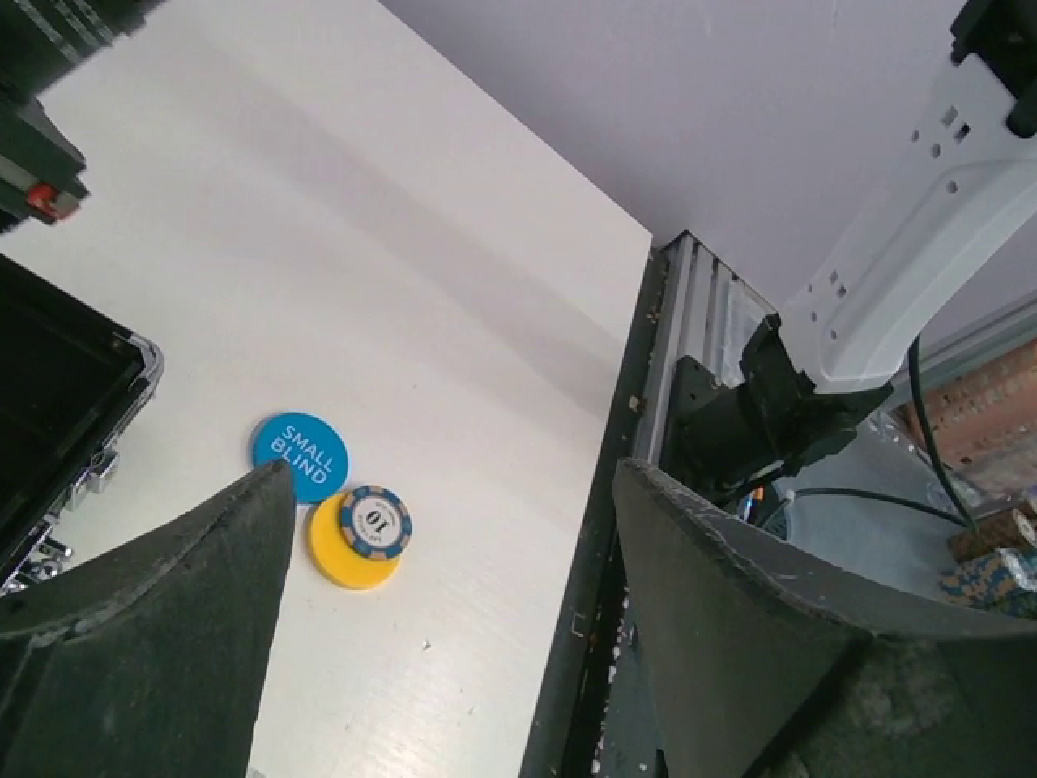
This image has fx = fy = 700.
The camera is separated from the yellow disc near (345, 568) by 0.338 metres.
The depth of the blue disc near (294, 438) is 0.358 metres.
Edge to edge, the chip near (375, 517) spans 0.038 metres.
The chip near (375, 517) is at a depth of 0.357 metres.
